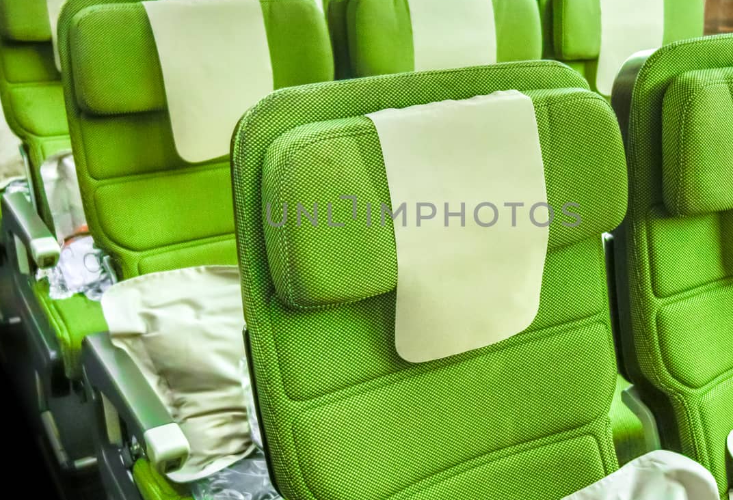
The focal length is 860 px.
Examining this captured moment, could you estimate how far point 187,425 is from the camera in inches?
67.2

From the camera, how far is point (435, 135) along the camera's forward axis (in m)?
1.10

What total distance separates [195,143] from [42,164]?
0.92 meters

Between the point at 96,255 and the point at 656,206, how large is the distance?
5.32 ft

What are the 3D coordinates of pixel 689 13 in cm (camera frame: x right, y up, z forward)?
(105, 77, 269)

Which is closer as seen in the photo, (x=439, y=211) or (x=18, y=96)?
(x=439, y=211)

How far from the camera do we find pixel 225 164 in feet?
6.74

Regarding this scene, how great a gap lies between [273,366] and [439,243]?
27 cm

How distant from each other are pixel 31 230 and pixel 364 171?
144 cm

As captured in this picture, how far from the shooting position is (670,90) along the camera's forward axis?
126 centimetres

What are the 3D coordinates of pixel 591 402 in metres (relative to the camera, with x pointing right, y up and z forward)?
(0.36, -0.24, 1.37)

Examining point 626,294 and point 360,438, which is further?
point 626,294

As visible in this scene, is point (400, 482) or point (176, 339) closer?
point (400, 482)

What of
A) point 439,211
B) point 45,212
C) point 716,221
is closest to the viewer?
point 439,211

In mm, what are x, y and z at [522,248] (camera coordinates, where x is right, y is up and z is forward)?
(217, 2, 1180)

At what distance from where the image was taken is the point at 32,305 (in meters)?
2.41

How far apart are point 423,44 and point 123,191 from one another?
83cm

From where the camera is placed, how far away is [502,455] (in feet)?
4.29

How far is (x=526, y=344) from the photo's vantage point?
1.30m

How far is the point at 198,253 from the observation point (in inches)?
81.4

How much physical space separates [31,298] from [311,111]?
1.59 metres

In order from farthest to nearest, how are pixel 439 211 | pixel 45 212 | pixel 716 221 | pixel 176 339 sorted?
pixel 45 212, pixel 176 339, pixel 716 221, pixel 439 211

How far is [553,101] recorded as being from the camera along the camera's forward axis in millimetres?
1196
